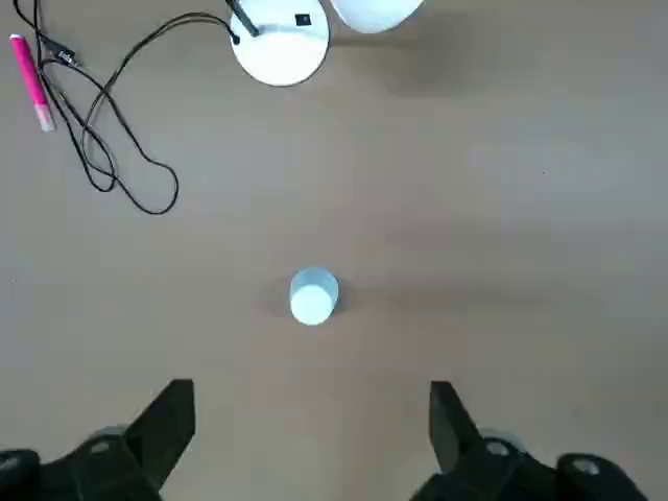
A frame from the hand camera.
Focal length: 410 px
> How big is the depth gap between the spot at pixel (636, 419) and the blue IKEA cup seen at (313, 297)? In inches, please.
The depth of the spot at pixel (636, 419) minus the depth of the blue IKEA cup seen at (313, 297) comes out to 4.7 inches.
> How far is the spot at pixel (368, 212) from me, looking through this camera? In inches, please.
Along the camera's viewing axis, the spot at pixel (368, 212) is 24.4 inches out.
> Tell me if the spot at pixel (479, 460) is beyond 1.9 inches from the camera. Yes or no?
Yes.
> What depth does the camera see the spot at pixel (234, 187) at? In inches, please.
The distance from the camera to the spot at pixel (234, 187) is 24.2 inches.
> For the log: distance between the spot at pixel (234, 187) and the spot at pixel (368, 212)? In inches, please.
The Euclidean distance from the spot at pixel (234, 187) to the spot at pixel (368, 212) measures 8.2 inches.
